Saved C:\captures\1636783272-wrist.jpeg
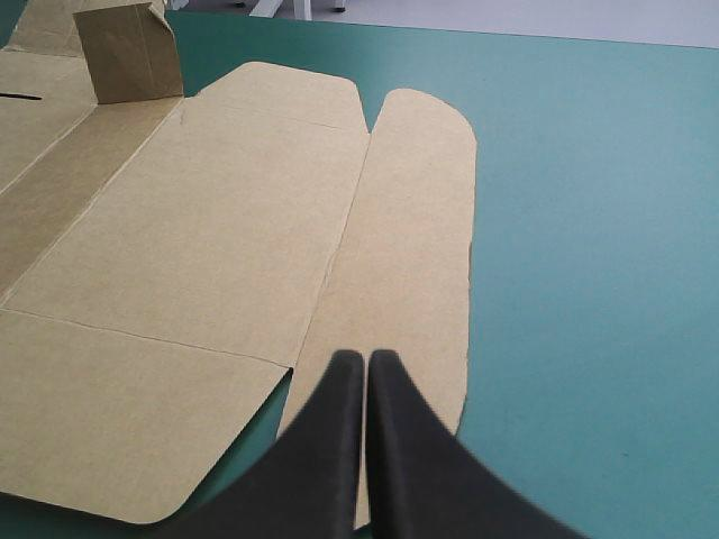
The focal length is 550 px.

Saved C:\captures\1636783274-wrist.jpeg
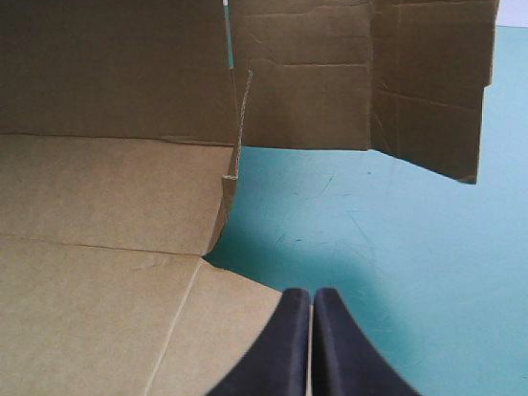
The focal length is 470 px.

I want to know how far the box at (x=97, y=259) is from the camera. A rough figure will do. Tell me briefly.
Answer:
About 341 mm from the camera.
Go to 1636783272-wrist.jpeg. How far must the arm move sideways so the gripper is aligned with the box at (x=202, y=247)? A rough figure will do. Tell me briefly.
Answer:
Roughly 113 mm to the left for the box at (x=202, y=247).
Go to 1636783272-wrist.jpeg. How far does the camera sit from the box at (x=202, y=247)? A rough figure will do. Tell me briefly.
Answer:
396 mm from the camera.
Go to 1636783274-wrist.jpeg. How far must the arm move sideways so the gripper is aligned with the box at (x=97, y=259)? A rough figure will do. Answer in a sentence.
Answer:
My estimate is 151 mm to the left.
